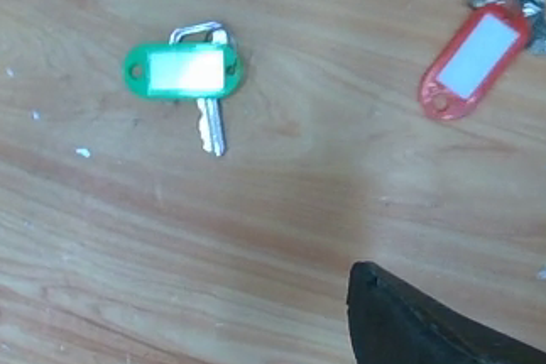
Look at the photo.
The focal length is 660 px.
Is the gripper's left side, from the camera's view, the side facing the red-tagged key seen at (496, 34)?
no
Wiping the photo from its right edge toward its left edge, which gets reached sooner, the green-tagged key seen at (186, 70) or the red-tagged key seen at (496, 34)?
the red-tagged key
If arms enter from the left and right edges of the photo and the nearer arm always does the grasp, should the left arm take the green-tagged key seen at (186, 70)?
yes
